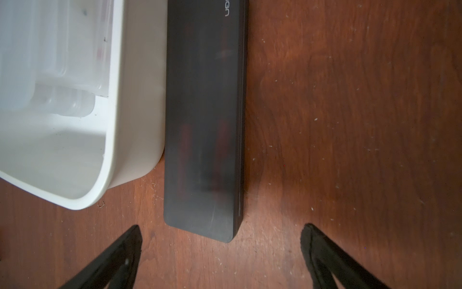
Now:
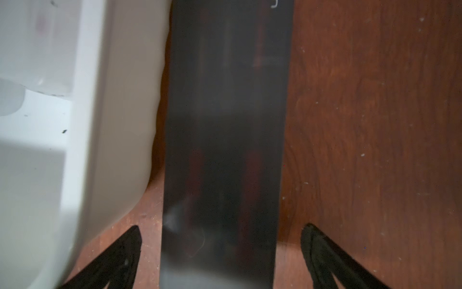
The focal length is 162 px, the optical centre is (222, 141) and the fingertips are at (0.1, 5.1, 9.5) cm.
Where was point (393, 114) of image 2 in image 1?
[341, 81]
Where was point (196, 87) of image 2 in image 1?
[183, 79]
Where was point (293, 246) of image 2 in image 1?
[263, 197]
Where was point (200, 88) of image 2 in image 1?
[185, 79]
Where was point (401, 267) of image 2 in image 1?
[356, 215]
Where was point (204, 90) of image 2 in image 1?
[187, 80]
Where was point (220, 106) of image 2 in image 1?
[199, 91]
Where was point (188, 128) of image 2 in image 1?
[179, 109]
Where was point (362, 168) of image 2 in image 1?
[315, 130]
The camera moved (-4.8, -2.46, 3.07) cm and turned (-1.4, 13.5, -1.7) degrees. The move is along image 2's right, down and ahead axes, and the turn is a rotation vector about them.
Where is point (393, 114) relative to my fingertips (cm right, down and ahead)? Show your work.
Same point in image 1: (341, 81)
Lens distortion: small
With the camera's turn undone = (341, 81) rotated by (1.4, -13.5, 1.7) degrees = (292, 87)
Disparity in x = 292 - 393 = -101 px
Pixels from centre = 292 - 222 = 70 px
Depth = (focal length × move right - pixels from centre × move ahead) / disparity = (162 × (-4.8) - 70 × 3.07) / (-101) = (-777.6 - 214.9) / (-101) = -992.5 / (-101) = 9.8 cm
Right of the camera = (x - centre x) × depth / focal length = (393 - 222) × 9.8 / 162 = 10.3 cm
Down from the camera = (y - centre y) × depth / focal length = (114 - 141) × 9.8 / 162 = -1.6 cm
From the fingertips = (right, down, depth) - fingertips = (10.3, -1.6, 9.8) - (0.1, 5.1, 9.5) = (10.2, -6.7, 0.3) cm
Would the fingertips close on that exact spot? no
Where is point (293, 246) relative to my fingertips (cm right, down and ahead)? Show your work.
Same point in image 1: (263, 197)
Lens distortion: small
With the camera's turn undone = (263, 197) rotated by (1.4, -13.5, 1.7) degrees = (222, 192)
Disparity in x = 222 - 293 = -71 px
Pixels from centre = 222 - 222 = 0 px
Depth = (focal length × move right - pixels from centre × move ahead) / disparity = (162 × (-4.8) - 0 × 3.07) / (-71) = (-777.6 - 0) / (-71) = -777.6 / (-71) = 11.0 cm
Right of the camera ≈ 4.8 cm
Down from the camera ≈ 6.6 cm
From the fingertips = (right, down, depth) - fingertips = (4.8, 6.6, 11.0) - (0.1, 5.1, 9.5) = (4.7, 1.5, 1.5) cm
Would the fingertips close on that exact spot? no
